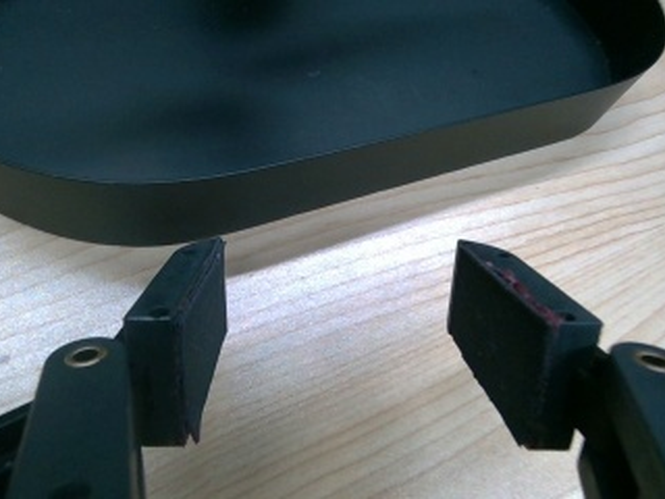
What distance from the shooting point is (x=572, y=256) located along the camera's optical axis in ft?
0.536

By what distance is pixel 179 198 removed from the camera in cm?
11.1

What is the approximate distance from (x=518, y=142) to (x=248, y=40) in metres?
0.112

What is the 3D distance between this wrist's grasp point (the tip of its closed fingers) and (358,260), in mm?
30

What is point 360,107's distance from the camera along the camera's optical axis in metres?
0.174

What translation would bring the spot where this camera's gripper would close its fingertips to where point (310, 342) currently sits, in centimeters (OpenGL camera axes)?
(-0.6, -1.8, -1.1)

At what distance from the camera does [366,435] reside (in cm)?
11.6

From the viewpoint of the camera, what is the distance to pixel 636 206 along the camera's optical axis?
0.184m

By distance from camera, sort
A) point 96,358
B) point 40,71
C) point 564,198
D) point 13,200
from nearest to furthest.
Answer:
point 96,358 → point 13,200 → point 40,71 → point 564,198

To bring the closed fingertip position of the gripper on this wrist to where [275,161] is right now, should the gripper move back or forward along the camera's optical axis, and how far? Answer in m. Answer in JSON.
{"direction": "forward", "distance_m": 0.038}

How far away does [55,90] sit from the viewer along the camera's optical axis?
0.478ft

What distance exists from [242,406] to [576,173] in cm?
15.7

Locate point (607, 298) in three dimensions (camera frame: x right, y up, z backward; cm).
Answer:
(9.1, -1.6, -15.8)

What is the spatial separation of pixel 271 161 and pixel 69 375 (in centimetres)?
10.6

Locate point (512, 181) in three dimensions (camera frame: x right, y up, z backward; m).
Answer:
(0.067, 0.025, -0.176)

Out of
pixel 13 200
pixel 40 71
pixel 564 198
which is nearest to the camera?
pixel 13 200

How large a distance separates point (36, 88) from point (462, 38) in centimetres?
17.8

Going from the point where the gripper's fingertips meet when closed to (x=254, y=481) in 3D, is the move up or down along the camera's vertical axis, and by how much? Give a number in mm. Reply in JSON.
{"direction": "down", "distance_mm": 47}

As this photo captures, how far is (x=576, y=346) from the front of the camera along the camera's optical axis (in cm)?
7.0

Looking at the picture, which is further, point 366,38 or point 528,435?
point 366,38

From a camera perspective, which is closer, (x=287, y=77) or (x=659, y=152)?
(x=287, y=77)

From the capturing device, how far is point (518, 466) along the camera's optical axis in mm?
122

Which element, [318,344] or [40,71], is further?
[40,71]

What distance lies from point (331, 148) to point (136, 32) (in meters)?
0.090

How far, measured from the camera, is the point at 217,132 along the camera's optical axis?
15.2cm

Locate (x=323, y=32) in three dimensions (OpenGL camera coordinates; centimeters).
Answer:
(-0.4, 9.3, -19.2)

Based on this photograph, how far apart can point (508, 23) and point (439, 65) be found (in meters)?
0.059
